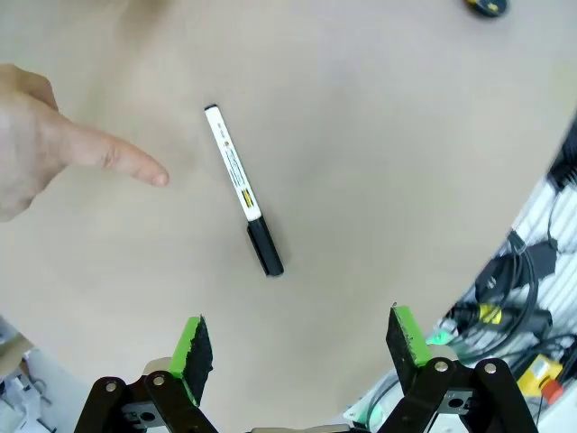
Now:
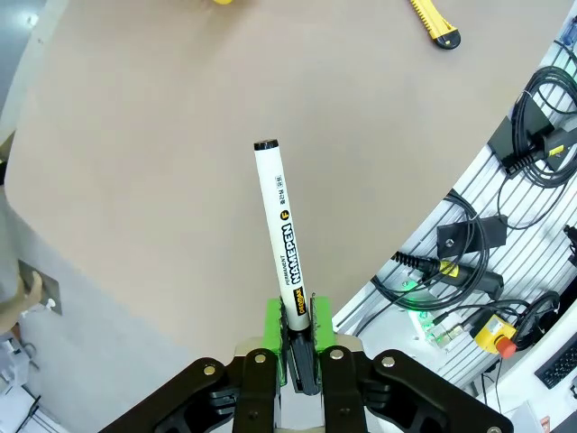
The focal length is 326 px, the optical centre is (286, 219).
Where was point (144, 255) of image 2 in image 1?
[97, 337]
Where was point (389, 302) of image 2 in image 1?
hidden
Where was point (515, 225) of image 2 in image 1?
[564, 247]
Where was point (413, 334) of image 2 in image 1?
hidden
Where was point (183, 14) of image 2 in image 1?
[95, 12]
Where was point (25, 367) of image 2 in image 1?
[37, 403]
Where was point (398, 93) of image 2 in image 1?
[426, 90]
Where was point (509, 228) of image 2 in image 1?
[558, 253]
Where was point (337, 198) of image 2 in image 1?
[342, 261]
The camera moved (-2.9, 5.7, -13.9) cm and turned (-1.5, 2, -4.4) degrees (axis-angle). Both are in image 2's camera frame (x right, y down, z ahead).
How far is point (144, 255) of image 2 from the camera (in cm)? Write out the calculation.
Same point in image 1: (97, 337)
Lens distortion: too large to triangulate
Depth ≈ 45.1 cm
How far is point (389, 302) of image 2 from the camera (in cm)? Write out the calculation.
Same point in image 1: hidden, so can't triangulate
Depth ≈ 58.8 cm
